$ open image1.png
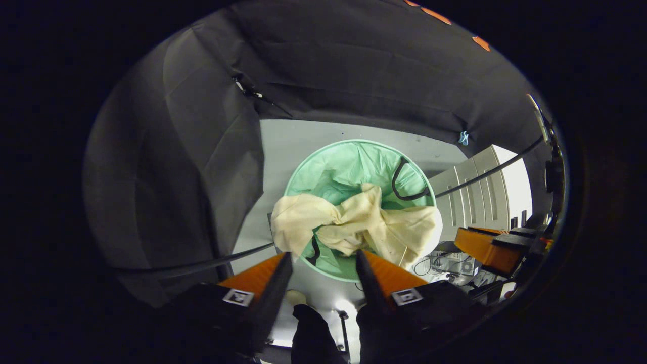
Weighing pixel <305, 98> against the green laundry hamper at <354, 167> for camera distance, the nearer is the green laundry hamper at <354, 167>.
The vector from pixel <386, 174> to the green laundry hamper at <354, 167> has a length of 12 cm.
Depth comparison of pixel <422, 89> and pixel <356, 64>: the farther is pixel <422, 89>.
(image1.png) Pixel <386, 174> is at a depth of 49 cm.
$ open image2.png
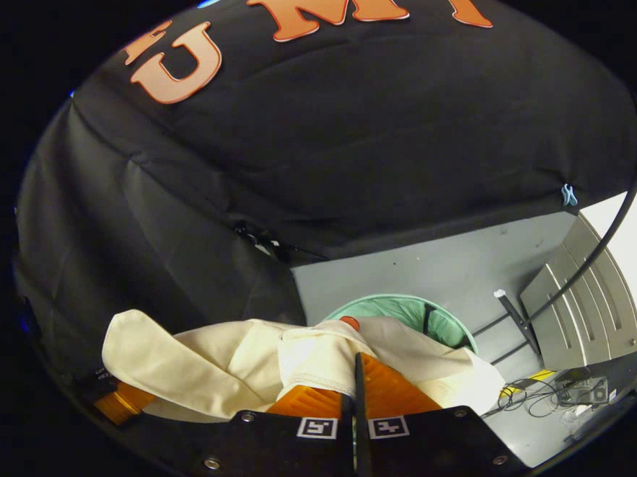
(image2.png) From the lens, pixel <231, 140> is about 64 cm away.
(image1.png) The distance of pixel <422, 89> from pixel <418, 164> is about 57 cm.
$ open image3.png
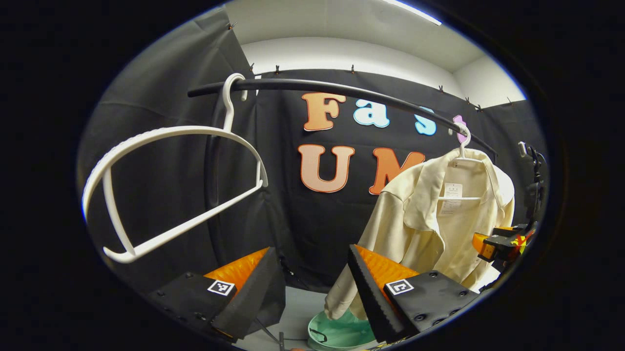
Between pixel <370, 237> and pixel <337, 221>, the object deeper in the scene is pixel <337, 221>.
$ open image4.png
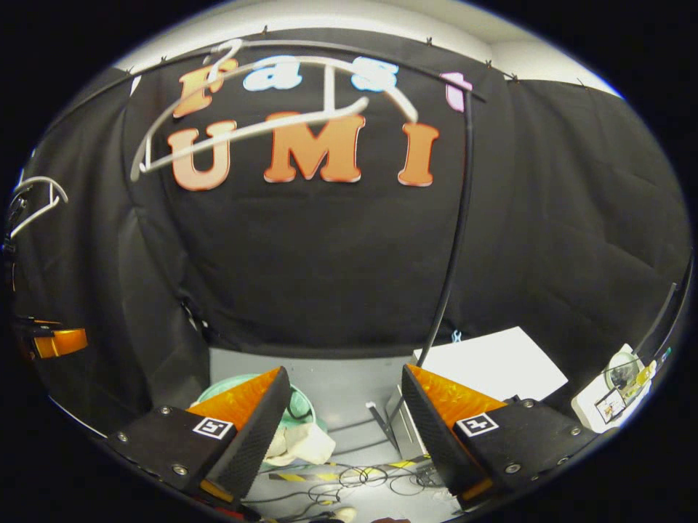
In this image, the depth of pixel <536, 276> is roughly 92 cm.
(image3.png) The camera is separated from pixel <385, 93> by 88 cm.
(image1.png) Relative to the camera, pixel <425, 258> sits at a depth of 76 cm.
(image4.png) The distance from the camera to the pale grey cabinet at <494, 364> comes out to 62 cm.
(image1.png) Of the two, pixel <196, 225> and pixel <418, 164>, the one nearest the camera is pixel <196, 225>.
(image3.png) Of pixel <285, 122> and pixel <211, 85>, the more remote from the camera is pixel <285, 122>.
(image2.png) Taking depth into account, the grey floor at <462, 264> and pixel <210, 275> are 107 cm apart.
